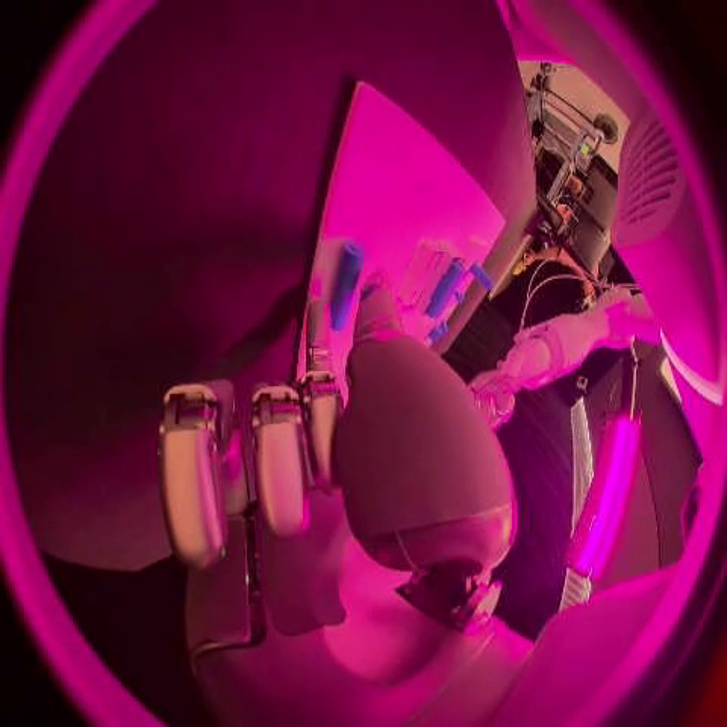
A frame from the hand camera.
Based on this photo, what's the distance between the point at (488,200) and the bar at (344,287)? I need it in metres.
0.229 metres.
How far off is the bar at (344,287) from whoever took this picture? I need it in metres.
0.117 metres.
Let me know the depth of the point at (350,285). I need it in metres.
0.117 metres.
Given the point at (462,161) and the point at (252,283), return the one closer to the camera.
The point at (252,283).
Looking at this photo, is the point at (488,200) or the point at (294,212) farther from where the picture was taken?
The point at (488,200).
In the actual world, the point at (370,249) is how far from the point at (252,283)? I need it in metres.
0.079 metres.
